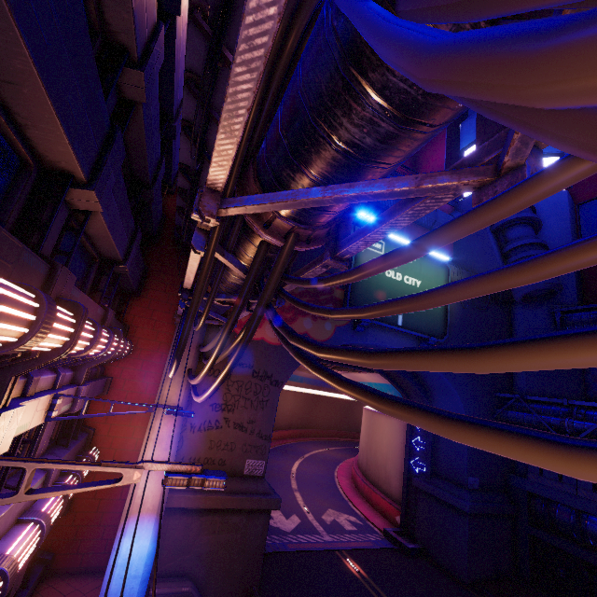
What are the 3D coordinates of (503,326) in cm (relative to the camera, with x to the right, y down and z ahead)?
(1549, 215, 2258)

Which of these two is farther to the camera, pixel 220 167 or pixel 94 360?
pixel 94 360

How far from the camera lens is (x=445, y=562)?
17.9 metres

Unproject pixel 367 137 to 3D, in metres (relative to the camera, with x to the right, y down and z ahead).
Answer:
(0.56, -1.31, 2.43)

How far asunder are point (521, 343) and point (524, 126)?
754mm

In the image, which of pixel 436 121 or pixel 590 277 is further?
pixel 590 277

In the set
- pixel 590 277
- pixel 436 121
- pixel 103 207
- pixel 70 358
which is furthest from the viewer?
pixel 590 277

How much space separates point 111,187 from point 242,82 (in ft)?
19.2

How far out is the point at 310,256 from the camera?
55.8ft

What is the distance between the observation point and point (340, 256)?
4.34 meters

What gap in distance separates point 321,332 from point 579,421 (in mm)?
14953

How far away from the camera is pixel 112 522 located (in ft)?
42.4

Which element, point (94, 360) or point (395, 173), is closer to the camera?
point (94, 360)

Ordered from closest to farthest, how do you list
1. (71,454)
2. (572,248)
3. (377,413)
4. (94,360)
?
1. (572,248)
2. (94,360)
3. (71,454)
4. (377,413)

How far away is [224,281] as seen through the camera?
7246mm

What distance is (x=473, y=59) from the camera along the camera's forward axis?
572 mm

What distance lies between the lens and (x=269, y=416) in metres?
14.4

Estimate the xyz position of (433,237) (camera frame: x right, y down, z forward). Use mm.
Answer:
(848, -384, 1877)

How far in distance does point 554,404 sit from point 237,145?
2522 cm

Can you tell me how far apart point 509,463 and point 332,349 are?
25.1 metres

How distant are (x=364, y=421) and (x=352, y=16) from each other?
36615mm

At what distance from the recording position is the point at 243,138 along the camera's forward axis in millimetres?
3602

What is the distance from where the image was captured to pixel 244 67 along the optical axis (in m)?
1.90
